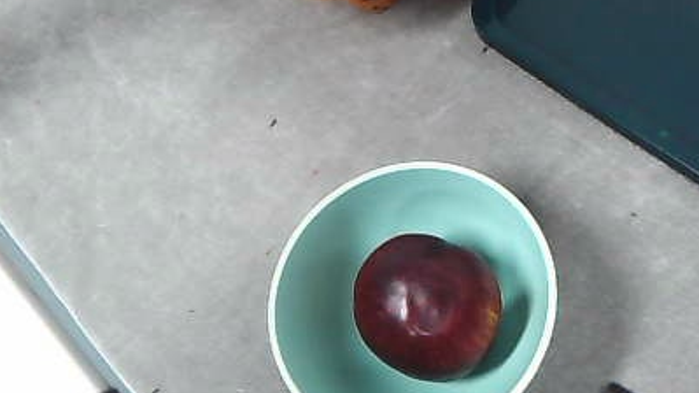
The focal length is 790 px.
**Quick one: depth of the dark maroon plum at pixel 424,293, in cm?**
Approx. 31.3 cm

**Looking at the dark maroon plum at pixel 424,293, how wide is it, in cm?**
Approx. 6.1 cm

